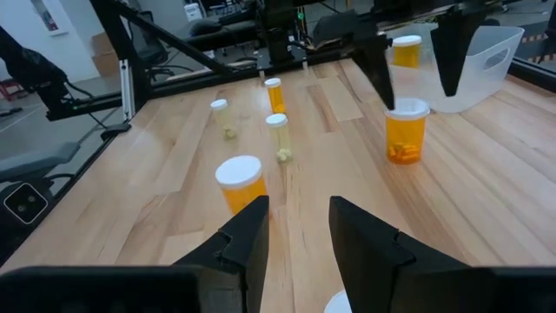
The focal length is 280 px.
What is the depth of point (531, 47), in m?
2.790
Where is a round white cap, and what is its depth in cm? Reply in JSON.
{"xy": [240, 169], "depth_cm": 26.6}
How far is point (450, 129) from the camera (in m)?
0.365
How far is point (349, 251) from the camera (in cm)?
8.5
